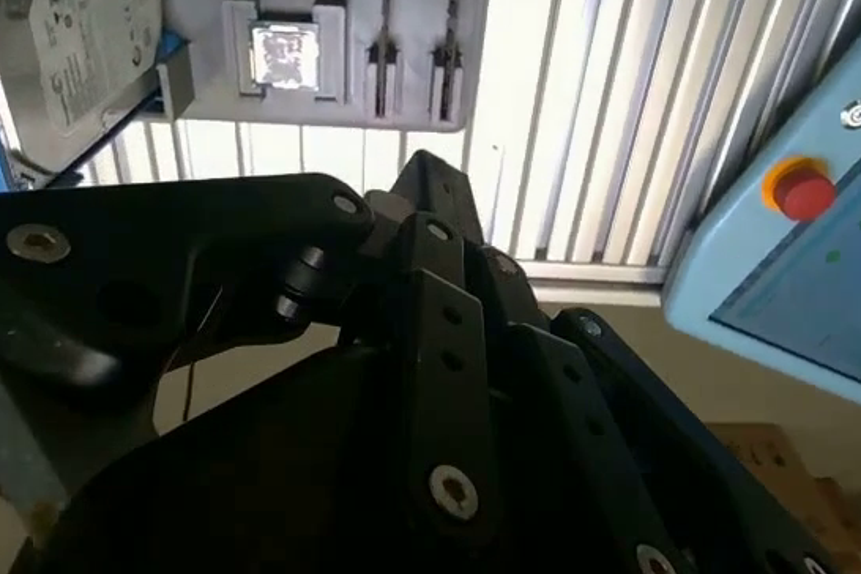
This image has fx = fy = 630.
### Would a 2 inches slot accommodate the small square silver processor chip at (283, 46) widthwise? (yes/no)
Yes

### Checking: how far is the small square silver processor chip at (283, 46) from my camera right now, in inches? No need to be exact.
The depth is 13 inches.

